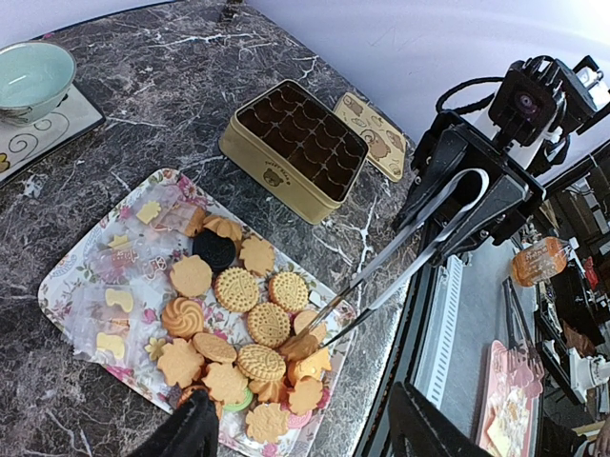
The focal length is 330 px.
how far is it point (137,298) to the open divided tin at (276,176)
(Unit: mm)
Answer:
226 mm.
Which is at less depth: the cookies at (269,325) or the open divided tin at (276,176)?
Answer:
The cookies.
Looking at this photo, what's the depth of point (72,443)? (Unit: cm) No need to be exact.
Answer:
19 cm.
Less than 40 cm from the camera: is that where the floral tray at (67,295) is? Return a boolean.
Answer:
True
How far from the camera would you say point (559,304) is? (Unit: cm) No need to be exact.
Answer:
270 cm.
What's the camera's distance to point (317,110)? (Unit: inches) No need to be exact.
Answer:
20 in.
